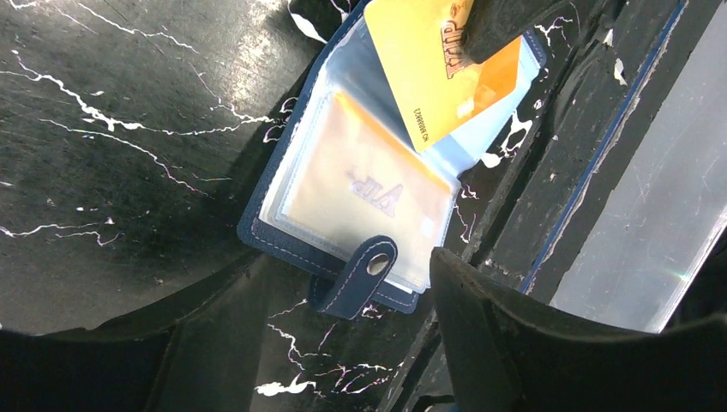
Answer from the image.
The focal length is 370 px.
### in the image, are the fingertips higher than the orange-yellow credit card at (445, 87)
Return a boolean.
False

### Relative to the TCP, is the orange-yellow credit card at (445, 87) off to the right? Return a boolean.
True

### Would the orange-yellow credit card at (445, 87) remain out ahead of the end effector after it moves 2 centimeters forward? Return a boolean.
True

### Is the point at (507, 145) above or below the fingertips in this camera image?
Above

